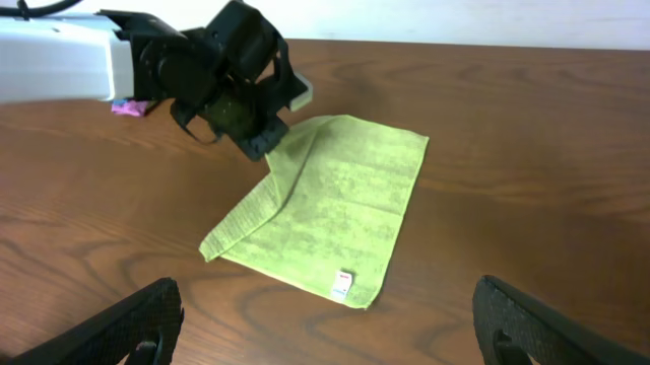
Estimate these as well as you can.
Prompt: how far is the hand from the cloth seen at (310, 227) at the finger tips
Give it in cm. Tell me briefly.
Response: Close to 39.3 centimetres.

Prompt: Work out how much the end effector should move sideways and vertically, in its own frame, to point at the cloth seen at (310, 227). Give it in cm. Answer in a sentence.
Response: Shift 2.0 centimetres left and 19.3 centimetres down.

